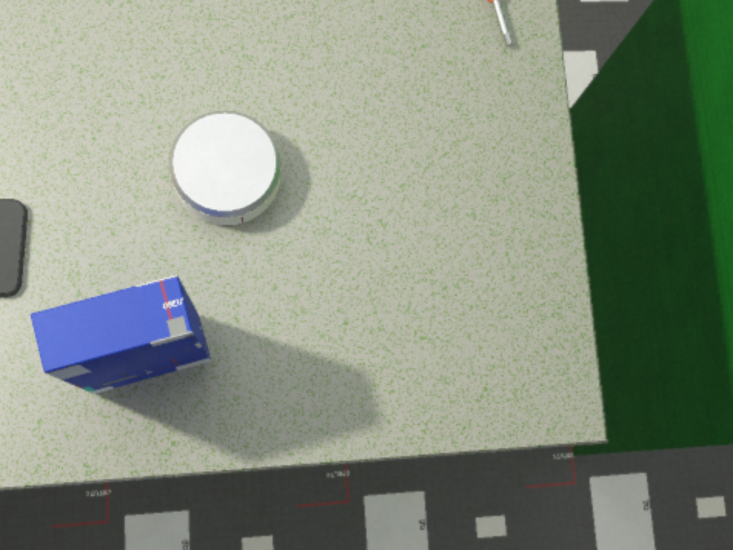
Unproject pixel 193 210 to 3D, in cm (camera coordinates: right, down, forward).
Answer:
(-13.2, -5.0, 79.4)

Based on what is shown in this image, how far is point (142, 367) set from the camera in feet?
2.362

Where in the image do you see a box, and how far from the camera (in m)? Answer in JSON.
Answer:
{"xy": [122, 336], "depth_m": 0.630}

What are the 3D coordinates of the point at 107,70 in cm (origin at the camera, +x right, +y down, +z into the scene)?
(-20.8, -16.4, 83.2)

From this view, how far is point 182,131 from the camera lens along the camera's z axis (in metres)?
0.793

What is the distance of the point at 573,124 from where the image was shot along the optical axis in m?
1.573

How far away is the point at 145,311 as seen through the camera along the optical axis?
2.080 ft

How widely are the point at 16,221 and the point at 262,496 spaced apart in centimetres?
93.0

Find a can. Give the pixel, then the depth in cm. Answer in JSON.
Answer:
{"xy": [225, 167], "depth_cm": 78.8}

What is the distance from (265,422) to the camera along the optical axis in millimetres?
789

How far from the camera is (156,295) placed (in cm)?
63.6

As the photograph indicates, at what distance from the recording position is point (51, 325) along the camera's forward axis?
62.8 cm

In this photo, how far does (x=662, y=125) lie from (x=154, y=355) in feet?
2.496

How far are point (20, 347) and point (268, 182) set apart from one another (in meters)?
0.223

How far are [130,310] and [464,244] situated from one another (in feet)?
0.980

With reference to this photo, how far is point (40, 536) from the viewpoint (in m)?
1.598
